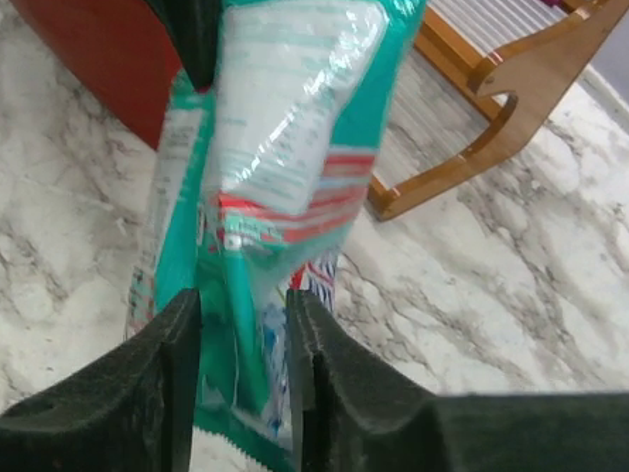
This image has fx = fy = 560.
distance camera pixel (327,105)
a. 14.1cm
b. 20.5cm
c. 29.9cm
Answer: a. 14.1cm
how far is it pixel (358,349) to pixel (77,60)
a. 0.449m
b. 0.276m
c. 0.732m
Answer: a. 0.449m
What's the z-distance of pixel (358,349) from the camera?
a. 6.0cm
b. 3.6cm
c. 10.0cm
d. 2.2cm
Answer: c. 10.0cm
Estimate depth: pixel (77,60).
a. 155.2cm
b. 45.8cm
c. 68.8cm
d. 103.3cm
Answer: b. 45.8cm
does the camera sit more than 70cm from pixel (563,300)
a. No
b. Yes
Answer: a. No
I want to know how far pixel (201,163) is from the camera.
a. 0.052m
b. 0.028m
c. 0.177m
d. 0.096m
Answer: c. 0.177m
